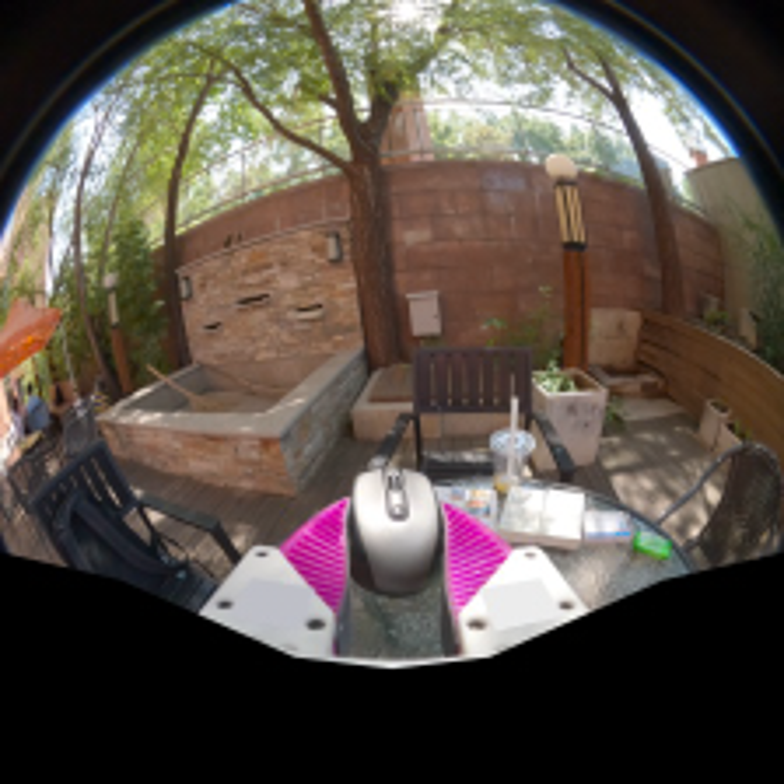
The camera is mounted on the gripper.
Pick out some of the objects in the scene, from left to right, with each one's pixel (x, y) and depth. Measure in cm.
1. black chair: [481, 379], 119.3 cm
2. clear plastic cup: [509, 456], 53.5 cm
3. white book: [530, 516], 46.0 cm
4. lamp post: [561, 169], 146.2 cm
5. white planter: [579, 414], 154.5 cm

